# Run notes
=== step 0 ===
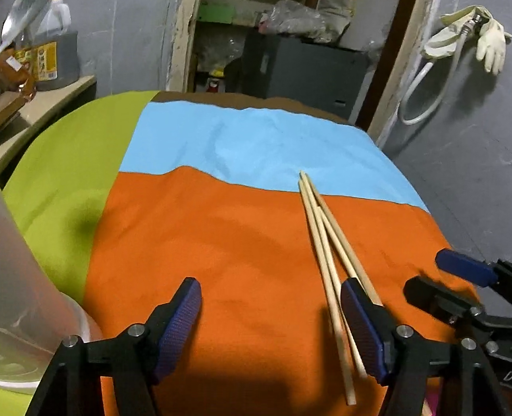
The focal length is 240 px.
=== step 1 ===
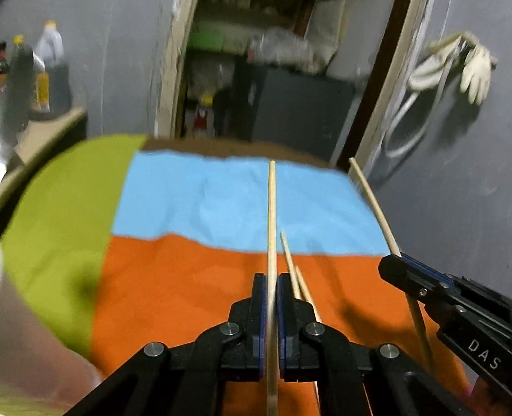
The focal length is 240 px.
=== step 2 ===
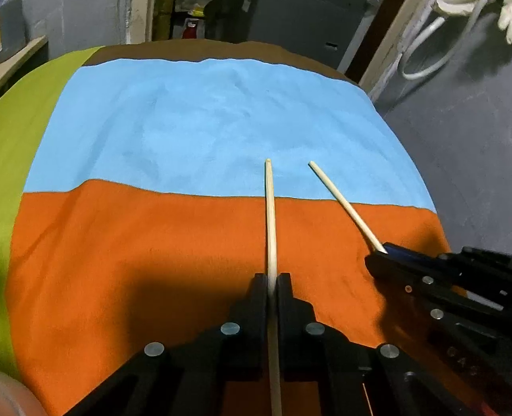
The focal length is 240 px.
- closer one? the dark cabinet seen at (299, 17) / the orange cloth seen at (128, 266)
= orange cloth
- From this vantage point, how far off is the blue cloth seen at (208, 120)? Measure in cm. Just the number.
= 16.7
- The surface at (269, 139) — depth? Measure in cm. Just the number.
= 17.6
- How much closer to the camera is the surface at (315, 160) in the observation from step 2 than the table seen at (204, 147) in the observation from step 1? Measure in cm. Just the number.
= 20.4
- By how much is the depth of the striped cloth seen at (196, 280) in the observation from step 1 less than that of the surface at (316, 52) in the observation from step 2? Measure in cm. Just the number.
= 71.1
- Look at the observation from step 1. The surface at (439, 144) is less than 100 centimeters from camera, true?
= Yes.
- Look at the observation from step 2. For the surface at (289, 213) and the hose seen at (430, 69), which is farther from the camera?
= hose seen at (430, 69)
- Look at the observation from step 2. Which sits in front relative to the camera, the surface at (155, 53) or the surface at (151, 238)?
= surface at (151, 238)
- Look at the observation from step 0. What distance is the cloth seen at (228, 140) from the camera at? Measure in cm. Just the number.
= 24.5
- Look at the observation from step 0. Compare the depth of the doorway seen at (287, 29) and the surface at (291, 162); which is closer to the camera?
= surface at (291, 162)
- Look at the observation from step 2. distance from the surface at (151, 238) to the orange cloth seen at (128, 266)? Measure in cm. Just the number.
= 2.0
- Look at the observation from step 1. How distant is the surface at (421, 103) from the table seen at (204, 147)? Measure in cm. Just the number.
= 76.8
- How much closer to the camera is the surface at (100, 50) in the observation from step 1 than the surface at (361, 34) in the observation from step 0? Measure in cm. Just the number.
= 56.8
